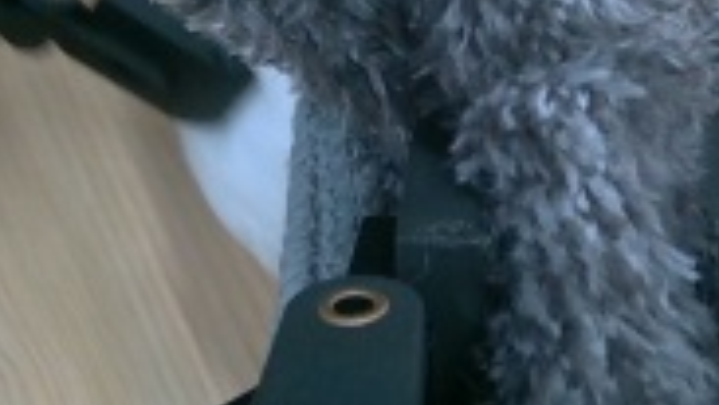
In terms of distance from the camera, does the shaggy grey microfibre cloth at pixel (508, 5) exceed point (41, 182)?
No.
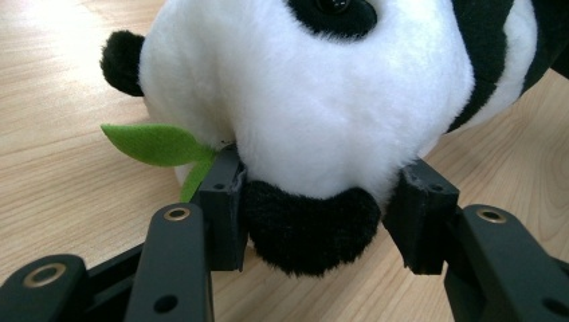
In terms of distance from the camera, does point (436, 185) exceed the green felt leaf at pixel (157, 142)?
No.
